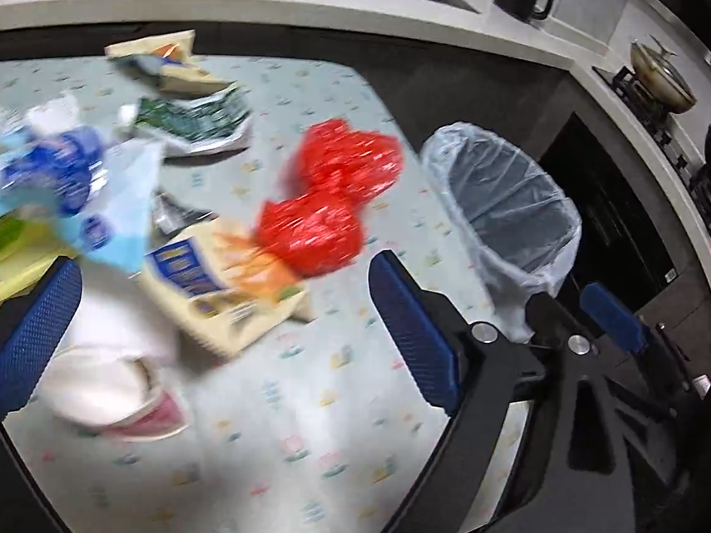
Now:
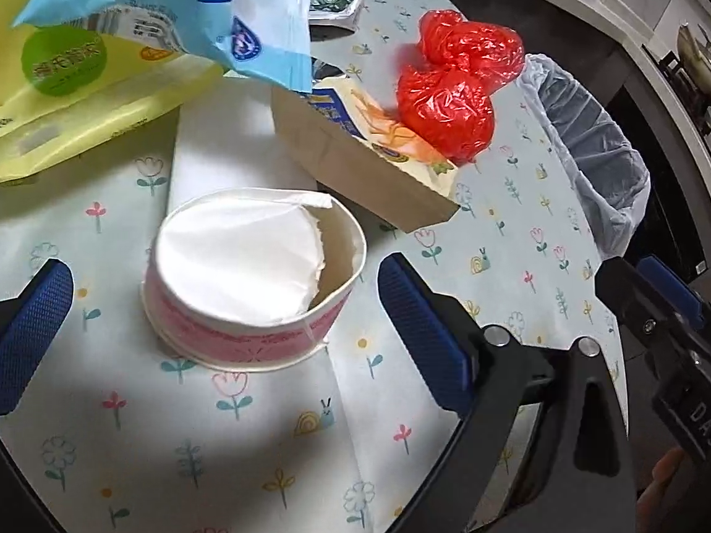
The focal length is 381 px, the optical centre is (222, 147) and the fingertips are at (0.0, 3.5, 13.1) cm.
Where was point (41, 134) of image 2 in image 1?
out of view
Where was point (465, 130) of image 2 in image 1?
[322, 252]
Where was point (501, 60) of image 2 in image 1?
[373, 173]
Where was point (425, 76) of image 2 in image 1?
[287, 205]
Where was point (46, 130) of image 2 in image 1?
out of view
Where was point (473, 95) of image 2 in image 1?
[333, 218]
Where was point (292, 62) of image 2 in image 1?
[132, 246]
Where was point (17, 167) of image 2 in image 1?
out of view
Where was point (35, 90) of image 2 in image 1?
out of view
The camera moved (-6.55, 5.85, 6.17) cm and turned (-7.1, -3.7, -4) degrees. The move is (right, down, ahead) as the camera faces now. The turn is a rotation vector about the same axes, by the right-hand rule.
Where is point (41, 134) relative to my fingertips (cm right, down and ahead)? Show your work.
Same point in image 1: out of view, so can't triangulate
Depth ~ 16.1 cm
Right of the camera ~ -8.3 cm
Down from the camera ~ -0.6 cm
From the fingertips = (right, down, depth) - fingertips = (-8.3, -0.6, 16.1) - (0.0, 3.5, 13.1) = (-8.3, -4.1, 3.0) cm
Between the fingers? no
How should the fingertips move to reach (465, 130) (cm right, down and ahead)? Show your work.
Same point in image 1: (322, 252)
Lens distortion: too large to triangulate
Depth ~ 20.3 cm
Right of the camera ~ 15.2 cm
Down from the camera ~ -1.1 cm
From the fingertips = (right, down, depth) - fingertips = (15.2, -1.1, 20.3) - (0.0, 3.5, 13.1) = (15.2, -4.6, 7.2) cm
Between the fingers? no
